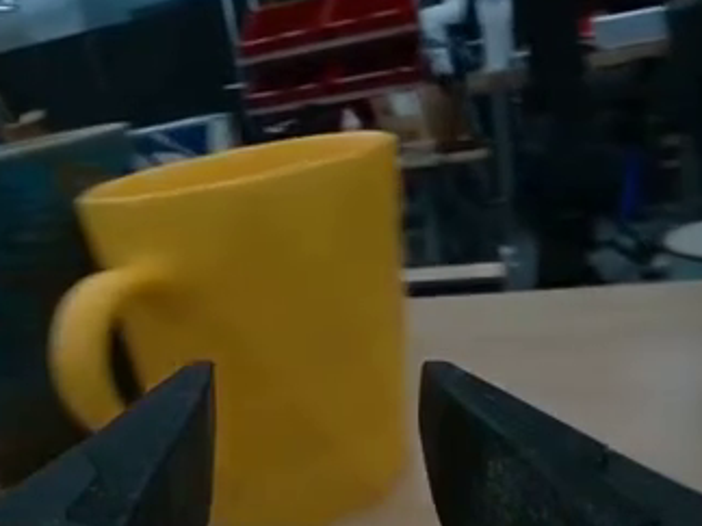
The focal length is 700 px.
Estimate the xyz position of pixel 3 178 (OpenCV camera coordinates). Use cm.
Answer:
(-9.8, -2.4, 18.8)

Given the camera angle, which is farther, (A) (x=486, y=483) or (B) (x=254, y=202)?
(B) (x=254, y=202)

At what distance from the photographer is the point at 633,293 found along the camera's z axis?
0.33m

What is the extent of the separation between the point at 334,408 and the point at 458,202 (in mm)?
3315

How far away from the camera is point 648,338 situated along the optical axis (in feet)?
0.93

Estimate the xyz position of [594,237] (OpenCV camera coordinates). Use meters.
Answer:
(0.233, -0.025, 0.712)

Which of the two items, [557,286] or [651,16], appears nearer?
[557,286]

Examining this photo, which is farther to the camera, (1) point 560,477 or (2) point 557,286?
(2) point 557,286

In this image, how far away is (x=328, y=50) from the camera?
3.52 metres

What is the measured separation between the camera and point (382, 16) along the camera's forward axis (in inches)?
140.88

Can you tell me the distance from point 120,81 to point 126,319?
4.49m

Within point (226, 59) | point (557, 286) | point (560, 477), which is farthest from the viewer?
point (226, 59)

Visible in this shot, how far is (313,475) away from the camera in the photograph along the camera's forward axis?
189 mm

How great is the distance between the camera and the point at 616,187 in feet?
2.29

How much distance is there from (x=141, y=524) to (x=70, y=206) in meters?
0.16

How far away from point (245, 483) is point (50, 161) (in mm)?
108

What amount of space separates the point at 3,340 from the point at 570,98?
1.854 ft

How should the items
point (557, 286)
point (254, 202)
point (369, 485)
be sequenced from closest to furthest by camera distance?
point (254, 202), point (369, 485), point (557, 286)

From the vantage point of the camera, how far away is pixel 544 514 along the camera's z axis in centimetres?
7.2

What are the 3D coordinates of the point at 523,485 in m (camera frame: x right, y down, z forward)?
(0.018, 0.023, 0.076)

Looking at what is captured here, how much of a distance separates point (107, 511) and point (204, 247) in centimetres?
10.6

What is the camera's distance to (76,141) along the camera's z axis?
0.20 meters

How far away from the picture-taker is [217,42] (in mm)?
4137
